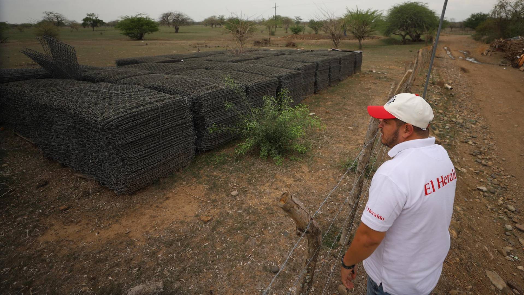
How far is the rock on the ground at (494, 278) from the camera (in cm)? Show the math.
Endpoints: (486, 270), (503, 288)
Actual size ≈ 24.2 cm
Size in the image = √((503 − 486)² + (288 − 270)²) = 25 px
Focal length ≈ 260 px
Distance = focal length × actual size ÷ size in the image = 260 × 24.2 ÷ 25 = 251.7 cm
